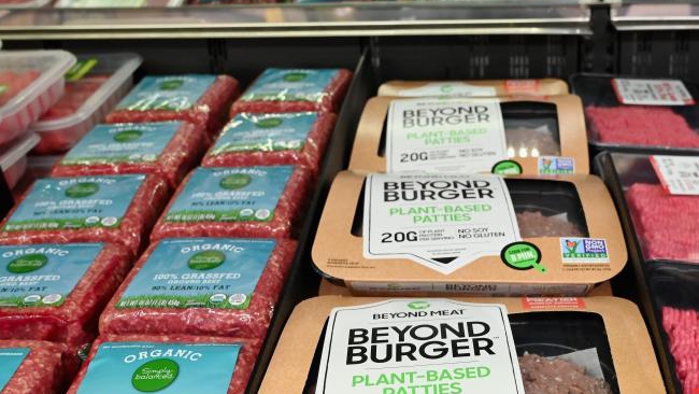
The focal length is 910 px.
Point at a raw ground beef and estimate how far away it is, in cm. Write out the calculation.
Position in the image: (205, 317)
Edges: (100, 325), (283, 286)
Apparent size = sqrt((283 - 100)^2 + (325 - 286)^2) = 187 px
Real size ≈ 11.9 cm
Distance = focal length * real size / apparent size = 910 * 11.9 / 187 = 57.9 cm
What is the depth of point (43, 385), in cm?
55.0
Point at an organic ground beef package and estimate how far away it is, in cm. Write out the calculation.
Position in the image: (202, 289)
Edges: (101, 314), (288, 269)
Apparent size = sqrt((288 - 101)^2 + (314 - 269)^2) = 192 px
Real size ≈ 12.5 cm
Distance = focal length * real size / apparent size = 910 * 12.5 / 192 = 59.2 cm
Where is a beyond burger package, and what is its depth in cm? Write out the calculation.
Position in the image: (469, 234)
Edges: (316, 234), (624, 238)
Apparent size = sqrt((624 - 316)^2 + (238 - 234)^2) = 308 px
Real size ≈ 20.8 cm
Distance = focal length * real size / apparent size = 910 * 20.8 / 308 = 61.5 cm
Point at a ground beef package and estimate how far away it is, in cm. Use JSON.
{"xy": [87, 211], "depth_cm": 67.5}
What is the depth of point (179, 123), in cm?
78.0
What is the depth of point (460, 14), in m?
0.803
